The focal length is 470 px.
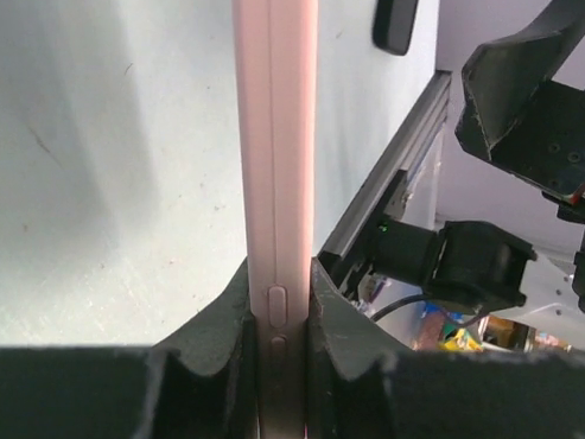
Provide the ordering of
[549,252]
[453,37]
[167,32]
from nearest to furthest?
[167,32] < [453,37] < [549,252]

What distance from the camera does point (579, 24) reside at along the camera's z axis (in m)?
0.211

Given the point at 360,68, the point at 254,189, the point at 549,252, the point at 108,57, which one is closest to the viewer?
the point at 254,189

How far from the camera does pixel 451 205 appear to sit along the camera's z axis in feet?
2.798

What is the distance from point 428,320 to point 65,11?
3.218ft

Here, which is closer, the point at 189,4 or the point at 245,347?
the point at 245,347

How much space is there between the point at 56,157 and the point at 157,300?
0.306ft

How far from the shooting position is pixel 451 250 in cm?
44.9

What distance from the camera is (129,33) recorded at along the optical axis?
0.560ft

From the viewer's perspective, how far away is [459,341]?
36.74 inches

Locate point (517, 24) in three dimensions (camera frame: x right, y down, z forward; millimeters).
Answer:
(290, -251, 590)

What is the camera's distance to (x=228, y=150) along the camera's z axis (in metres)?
0.246

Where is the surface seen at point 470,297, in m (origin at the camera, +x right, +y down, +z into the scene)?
(0.166, 0.073, 0.434)

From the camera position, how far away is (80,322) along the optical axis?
0.185m

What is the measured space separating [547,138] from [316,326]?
0.600 feet

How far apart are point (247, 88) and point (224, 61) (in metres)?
0.164

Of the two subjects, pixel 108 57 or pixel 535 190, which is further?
pixel 535 190

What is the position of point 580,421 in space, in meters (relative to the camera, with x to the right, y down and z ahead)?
(0.020, 0.014, 0.032)

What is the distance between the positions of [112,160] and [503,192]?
739 mm

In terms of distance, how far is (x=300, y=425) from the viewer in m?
0.107

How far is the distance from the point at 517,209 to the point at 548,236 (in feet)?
0.245

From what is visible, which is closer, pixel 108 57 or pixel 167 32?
pixel 108 57

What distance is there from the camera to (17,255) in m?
0.154
